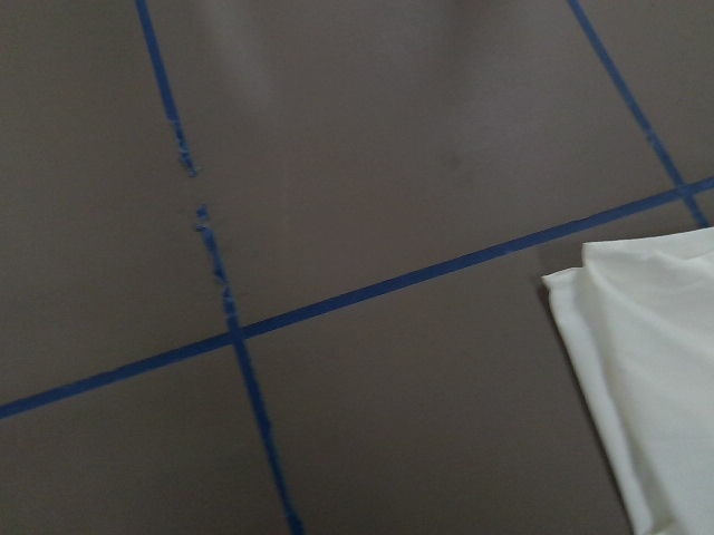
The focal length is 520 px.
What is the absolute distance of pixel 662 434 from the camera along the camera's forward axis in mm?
385

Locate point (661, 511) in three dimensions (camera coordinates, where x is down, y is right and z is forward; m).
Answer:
(0.175, 0.221, 0.375)

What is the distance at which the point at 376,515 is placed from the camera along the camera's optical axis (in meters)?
0.375

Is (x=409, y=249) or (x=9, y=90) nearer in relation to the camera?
(x=409, y=249)

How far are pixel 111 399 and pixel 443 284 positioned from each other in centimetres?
27.4

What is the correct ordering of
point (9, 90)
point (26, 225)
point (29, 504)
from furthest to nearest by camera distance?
point (9, 90) > point (26, 225) > point (29, 504)

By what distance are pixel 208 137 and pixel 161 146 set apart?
1.63 inches

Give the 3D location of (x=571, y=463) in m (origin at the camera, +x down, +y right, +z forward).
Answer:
(0.143, 0.159, 0.385)

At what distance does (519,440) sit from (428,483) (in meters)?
0.075

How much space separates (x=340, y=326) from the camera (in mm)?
413

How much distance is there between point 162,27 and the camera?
491mm

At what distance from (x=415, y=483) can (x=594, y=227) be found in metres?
0.253

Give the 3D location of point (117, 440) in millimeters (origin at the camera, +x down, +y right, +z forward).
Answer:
(128, -180, 389)

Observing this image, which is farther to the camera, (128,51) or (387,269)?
(128,51)

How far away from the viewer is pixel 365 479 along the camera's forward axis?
38.1cm

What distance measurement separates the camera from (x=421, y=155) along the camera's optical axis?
0.455m

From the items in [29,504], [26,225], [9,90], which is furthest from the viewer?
[9,90]

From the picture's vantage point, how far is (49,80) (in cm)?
47.5

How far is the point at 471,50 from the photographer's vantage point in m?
0.485

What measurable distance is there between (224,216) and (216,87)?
0.127 meters

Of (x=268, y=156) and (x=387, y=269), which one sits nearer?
(x=387, y=269)

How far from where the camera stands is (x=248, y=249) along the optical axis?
1.418 feet

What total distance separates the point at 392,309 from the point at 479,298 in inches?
2.79
